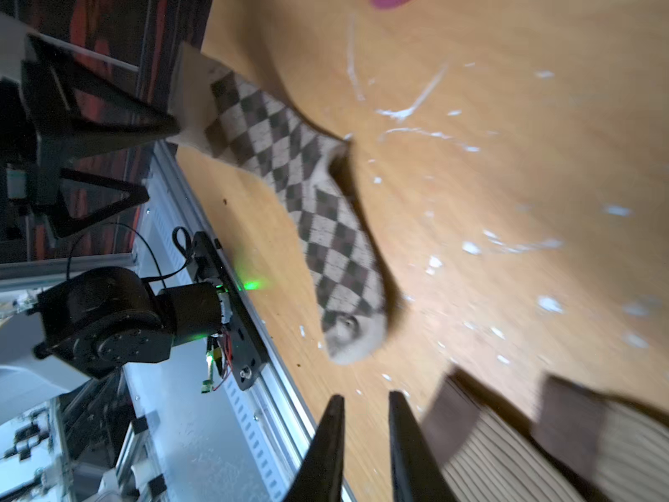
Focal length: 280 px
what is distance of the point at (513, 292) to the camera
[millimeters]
151 millimeters
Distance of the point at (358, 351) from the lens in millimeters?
225 millimeters
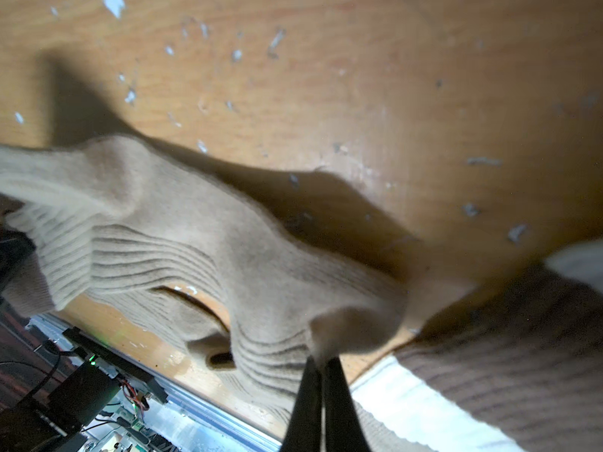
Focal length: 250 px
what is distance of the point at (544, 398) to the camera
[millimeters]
72 millimeters
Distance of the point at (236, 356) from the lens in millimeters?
123 millimeters
